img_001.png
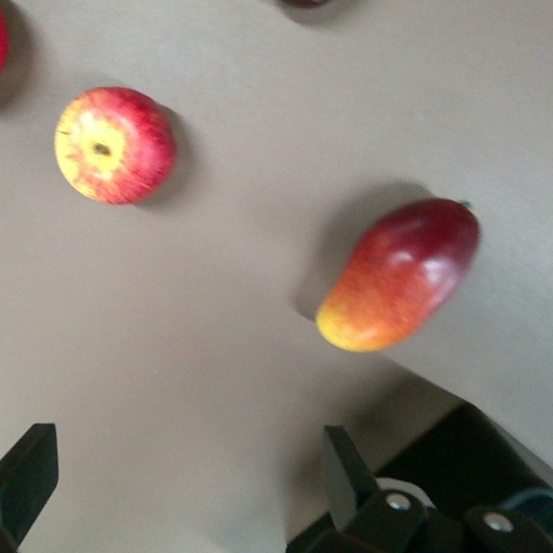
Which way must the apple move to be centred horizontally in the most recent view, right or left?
right
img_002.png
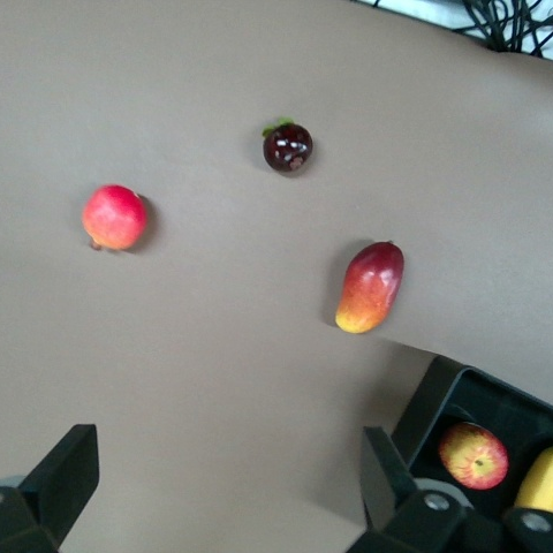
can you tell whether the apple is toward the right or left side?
right
